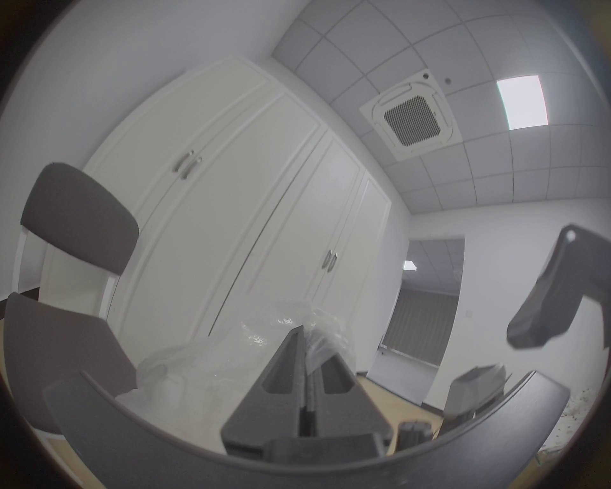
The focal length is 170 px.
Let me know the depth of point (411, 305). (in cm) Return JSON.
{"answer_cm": 582.5}
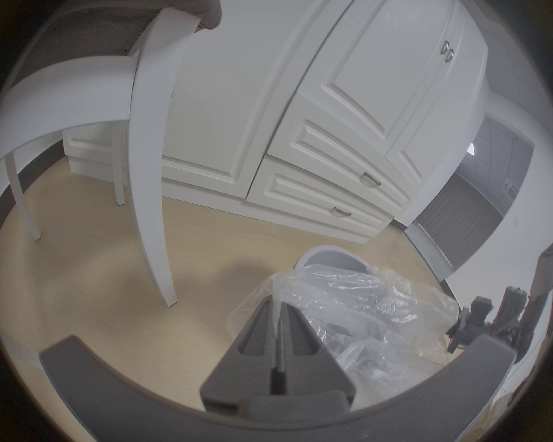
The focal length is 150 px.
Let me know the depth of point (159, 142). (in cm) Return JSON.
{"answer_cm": 7.9}
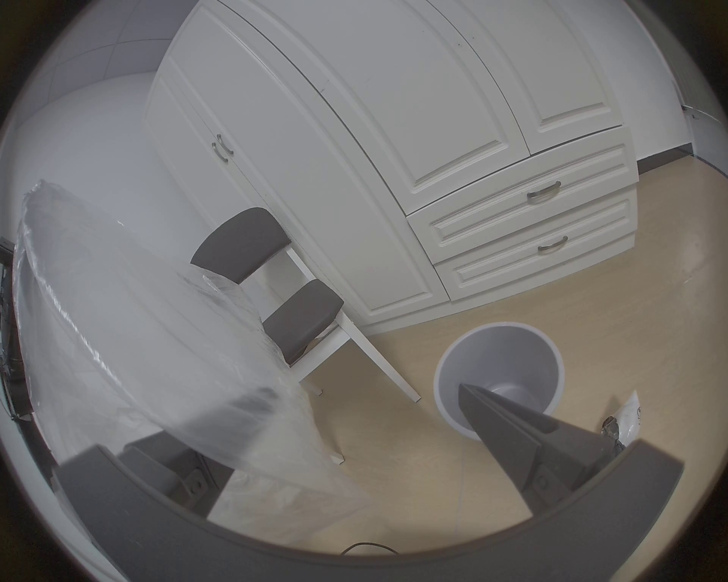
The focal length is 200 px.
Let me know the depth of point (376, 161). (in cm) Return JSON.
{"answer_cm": 48.5}
